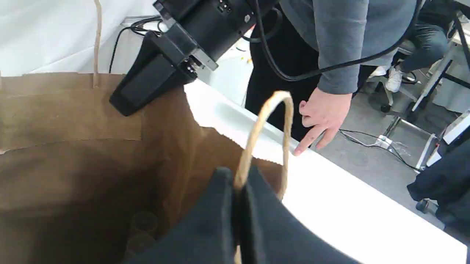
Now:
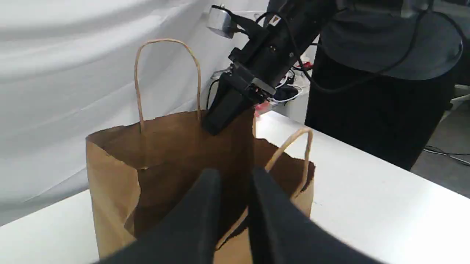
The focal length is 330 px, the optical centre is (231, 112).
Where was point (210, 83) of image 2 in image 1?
[119, 30]
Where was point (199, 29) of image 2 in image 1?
out of view
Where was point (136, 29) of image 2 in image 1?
out of view
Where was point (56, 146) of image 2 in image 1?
out of view
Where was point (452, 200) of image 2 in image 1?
[365, 192]
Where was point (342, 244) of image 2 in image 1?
on the gripper
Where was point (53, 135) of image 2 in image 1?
out of view
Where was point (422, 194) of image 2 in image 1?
[339, 185]
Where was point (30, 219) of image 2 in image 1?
out of view
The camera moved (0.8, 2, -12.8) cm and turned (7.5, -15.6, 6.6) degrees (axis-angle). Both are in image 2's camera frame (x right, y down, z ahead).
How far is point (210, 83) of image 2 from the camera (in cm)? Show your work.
In image 1: (119, 30)
Lens distortion: small
With the camera's turn undone = (119, 30) rotated by (-7.5, 15.6, -6.6) degrees = (209, 85)
Disparity in y = 85 − 83 = 2 px, too small to triangulate
Depth ≈ 166.2 cm
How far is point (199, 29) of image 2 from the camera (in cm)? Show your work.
In image 1: out of view, so can't triangulate
Depth ≈ 149.5 cm
